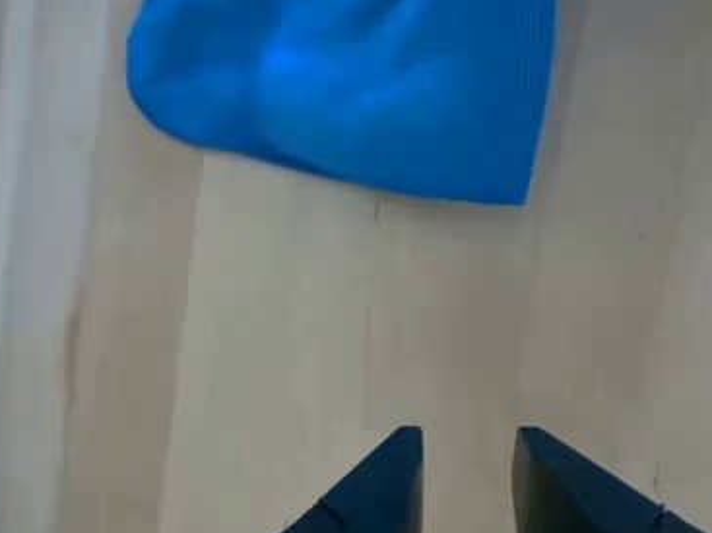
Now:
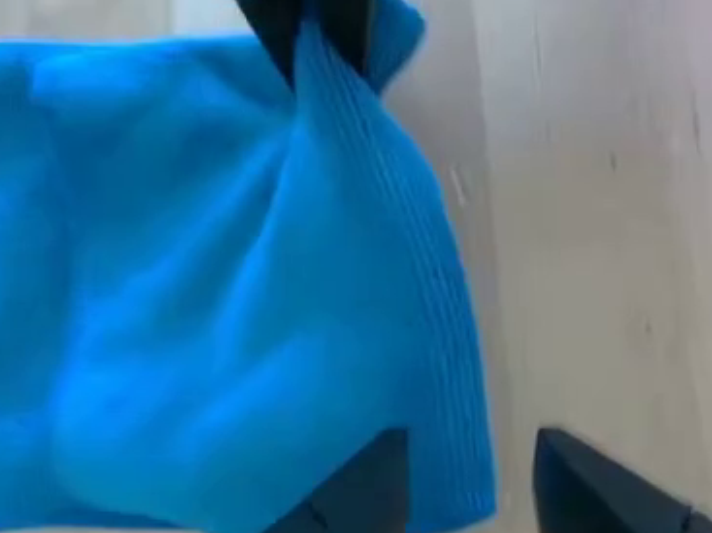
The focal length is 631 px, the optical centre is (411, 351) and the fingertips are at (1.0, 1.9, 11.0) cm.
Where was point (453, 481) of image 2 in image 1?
[504, 177]
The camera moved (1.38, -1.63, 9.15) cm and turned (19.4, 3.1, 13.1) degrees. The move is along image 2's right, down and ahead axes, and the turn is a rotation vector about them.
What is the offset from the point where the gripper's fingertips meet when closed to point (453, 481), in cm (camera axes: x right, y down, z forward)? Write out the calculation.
In image 1: (504, 177)
Lens distortion: small
With the camera's turn undone = (504, 177) rotated by (-19.4, -3.1, -13.1) degrees = (450, 382)
Disparity in y = 382 - 481 = -99 px
Pixels from centre = 382 - 351 = 31 px
Depth = (focal length · move down - pixels from centre · move ahead) / disparity = (631 · (-1.63) - 31 · 9.15) / (-99) = (-1028.53 - 283.65) / (-99) = -1312.18 / (-99) = 13.3 cm
Right of the camera = (x - centre x) · depth / focal length = (453 - 411) · 13.3 / 631 = 0.9 cm
Down from the camera = (y - centre y) · depth / focal length = (481 - 351) · 13.3 / 631 = 2.7 cm
From the fingertips = (right, down, depth) - fingertips = (0.9, 2.7, 13.3) - (1.0, 1.9, 11.0) = (-0.1, 0.8, 2.3) cm
Between the fingers? no
